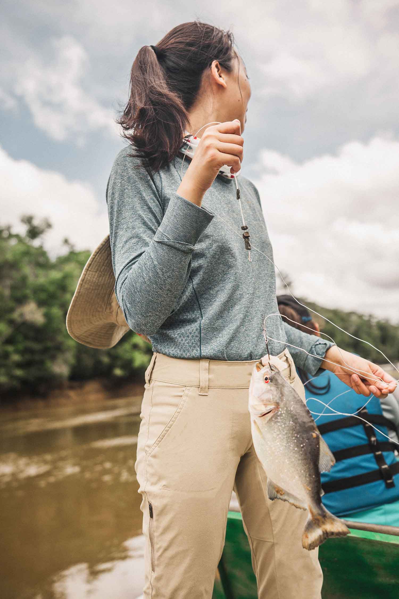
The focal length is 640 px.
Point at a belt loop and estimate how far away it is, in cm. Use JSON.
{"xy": [204, 376], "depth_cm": 104.7}
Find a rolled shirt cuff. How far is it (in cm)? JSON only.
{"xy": [183, 221], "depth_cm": 97.0}
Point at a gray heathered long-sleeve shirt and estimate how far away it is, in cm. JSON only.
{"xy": [195, 267], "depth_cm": 109.0}
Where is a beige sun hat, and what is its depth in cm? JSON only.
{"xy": [97, 303], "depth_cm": 122.8}
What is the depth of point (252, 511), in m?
1.120
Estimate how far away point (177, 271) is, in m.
0.971
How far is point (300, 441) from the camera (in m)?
0.976
